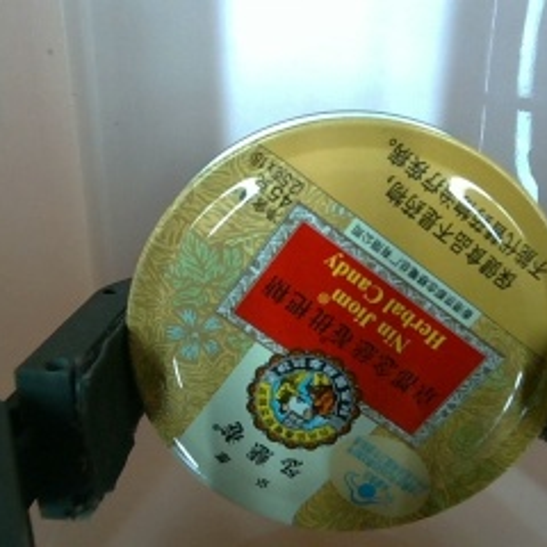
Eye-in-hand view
Can you estimate how wide the round gold herbal candy tin seen at (354, 313) actually is (centimetres)? No need to be exact. -> around 6 cm
What's the z-distance of the round gold herbal candy tin seen at (354, 313) from the camera (centimetres)? No need to be exact. -> around 7 cm
